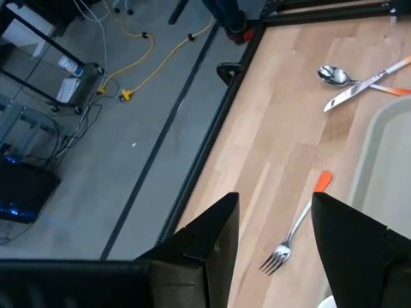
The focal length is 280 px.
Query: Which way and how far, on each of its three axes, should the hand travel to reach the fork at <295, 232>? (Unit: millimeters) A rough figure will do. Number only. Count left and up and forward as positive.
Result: [-80, -228, 306]
